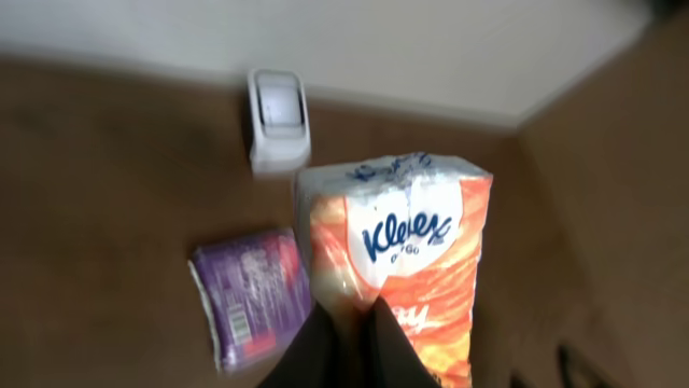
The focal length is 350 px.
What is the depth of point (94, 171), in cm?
43.2
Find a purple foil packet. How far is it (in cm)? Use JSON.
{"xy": [248, 269], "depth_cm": 41.2}
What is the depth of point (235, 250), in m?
0.422
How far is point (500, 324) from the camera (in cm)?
65.9
